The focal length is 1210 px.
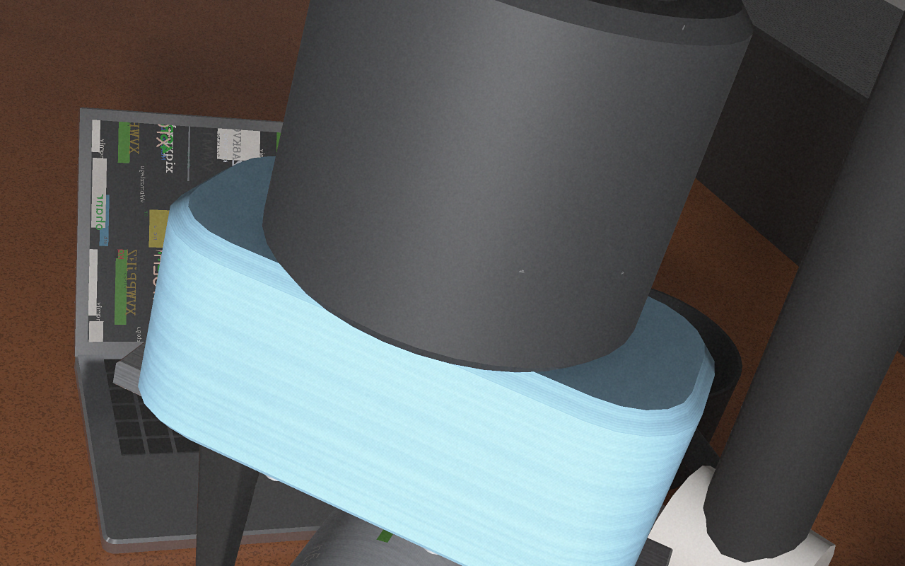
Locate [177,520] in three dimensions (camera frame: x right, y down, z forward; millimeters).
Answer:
(-179, 154, 787)

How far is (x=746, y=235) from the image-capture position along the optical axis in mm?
1422

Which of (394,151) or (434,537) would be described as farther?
(434,537)

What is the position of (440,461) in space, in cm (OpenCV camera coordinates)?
(-0.2, 3.2, 21.4)

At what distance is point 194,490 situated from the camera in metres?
0.81

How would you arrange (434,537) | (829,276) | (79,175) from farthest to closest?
(79,175) > (829,276) > (434,537)

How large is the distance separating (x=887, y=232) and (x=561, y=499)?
12.79 inches

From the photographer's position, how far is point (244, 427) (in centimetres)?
22.6

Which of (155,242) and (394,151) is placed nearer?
(394,151)

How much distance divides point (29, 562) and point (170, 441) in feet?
0.46

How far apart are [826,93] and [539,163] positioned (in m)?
1.24

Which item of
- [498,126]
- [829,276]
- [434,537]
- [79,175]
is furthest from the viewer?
[79,175]

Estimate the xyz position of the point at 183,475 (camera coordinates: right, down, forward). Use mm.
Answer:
(-183, 131, 825)

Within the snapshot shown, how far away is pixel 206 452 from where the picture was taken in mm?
257

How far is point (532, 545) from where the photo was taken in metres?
0.21

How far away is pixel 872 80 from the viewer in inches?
192.59

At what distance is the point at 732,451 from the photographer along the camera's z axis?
0.58 metres

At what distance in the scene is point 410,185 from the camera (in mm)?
185

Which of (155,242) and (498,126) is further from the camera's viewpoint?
(155,242)

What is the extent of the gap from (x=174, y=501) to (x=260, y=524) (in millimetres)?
59

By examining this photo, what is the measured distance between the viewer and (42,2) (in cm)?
153.5

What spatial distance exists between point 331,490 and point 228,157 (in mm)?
756
